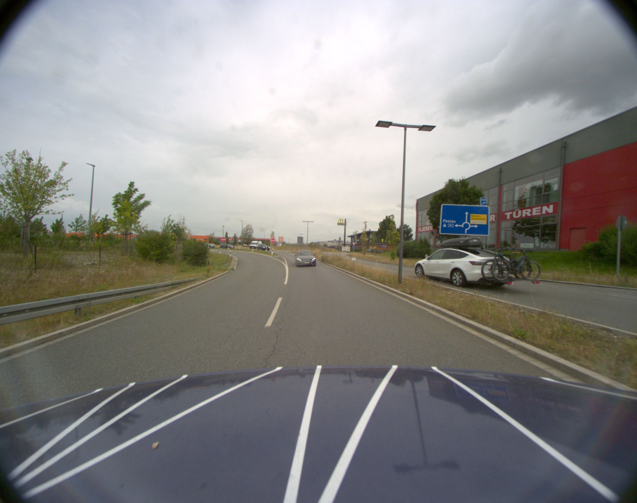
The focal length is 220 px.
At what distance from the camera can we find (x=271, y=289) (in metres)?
10.1

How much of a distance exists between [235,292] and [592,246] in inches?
914

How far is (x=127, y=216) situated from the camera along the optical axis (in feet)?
56.2

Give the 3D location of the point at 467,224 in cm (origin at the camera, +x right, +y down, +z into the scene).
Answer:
(1133, -227, 1713)

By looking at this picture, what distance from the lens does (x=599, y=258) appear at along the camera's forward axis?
1571cm

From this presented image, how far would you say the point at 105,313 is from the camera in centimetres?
600

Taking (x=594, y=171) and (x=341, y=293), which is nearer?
(x=341, y=293)

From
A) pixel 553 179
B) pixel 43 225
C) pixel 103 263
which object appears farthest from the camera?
pixel 553 179

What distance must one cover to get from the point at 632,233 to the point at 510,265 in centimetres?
1239

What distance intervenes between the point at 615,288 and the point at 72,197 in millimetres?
24074

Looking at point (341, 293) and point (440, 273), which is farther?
point (440, 273)

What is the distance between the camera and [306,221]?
4850 cm

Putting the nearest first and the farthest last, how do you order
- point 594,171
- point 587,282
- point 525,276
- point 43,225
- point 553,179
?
point 525,276, point 587,282, point 43,225, point 594,171, point 553,179

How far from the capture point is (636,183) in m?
16.5

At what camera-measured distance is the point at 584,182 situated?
19546 mm

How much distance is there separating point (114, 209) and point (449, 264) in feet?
86.5

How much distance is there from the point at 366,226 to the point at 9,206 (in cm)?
3563

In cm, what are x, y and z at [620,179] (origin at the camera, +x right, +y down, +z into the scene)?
(2327, -572, 1731)

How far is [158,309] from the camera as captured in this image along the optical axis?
22.3 ft

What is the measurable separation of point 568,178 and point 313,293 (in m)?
27.6

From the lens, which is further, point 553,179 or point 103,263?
point 553,179

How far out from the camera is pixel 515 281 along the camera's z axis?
6894 mm

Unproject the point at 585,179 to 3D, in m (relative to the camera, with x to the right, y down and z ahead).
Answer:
(23.18, -6.52, 19.55)
